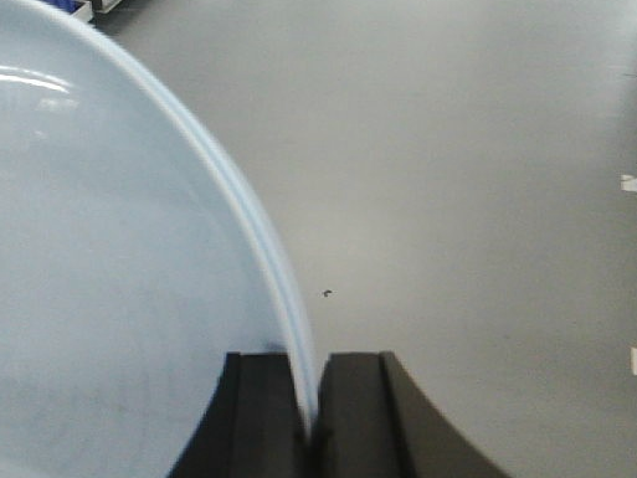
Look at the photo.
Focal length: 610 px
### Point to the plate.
61,301

